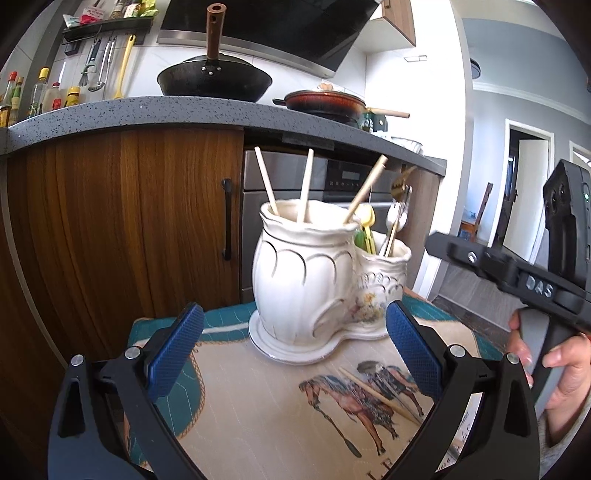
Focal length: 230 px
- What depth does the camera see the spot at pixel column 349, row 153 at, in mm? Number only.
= 706
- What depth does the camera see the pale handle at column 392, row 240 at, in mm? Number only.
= 255
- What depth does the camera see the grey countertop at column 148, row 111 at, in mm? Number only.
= 238
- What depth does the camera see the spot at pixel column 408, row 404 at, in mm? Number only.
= 161
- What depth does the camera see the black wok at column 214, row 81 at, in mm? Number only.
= 445
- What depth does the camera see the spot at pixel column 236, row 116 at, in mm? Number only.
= 322
